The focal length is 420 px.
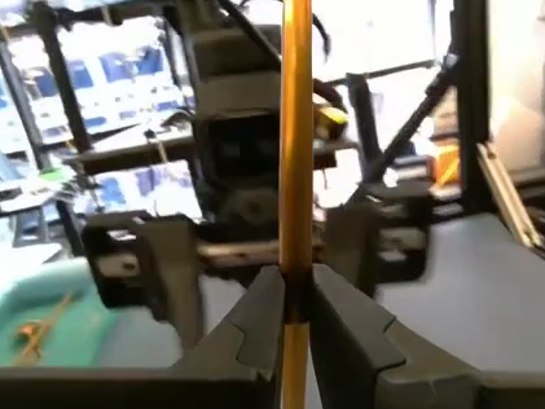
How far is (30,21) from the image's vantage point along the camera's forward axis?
3.397ft

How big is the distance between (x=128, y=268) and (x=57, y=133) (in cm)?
331.0

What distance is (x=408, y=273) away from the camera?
223mm

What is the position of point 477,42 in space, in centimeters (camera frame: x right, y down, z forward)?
(25.5, -20.3, 53.6)

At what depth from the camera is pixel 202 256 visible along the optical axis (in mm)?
211

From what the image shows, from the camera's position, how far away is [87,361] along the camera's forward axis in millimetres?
446

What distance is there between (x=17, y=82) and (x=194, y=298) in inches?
133.17

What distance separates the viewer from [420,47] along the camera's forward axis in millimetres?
3284

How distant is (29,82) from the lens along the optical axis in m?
2.936

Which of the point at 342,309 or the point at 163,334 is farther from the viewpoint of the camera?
the point at 163,334

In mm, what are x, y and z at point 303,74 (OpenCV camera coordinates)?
(7, -28, 93)

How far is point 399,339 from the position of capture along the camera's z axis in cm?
6.7

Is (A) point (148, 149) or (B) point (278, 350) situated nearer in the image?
(B) point (278, 350)

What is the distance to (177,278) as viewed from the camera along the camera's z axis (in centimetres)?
19.6

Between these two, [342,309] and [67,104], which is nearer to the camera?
[342,309]

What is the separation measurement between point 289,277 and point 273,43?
0.182 m

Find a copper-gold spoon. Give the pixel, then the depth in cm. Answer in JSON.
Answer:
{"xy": [294, 128], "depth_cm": 9.5}

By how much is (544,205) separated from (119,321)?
61.2cm
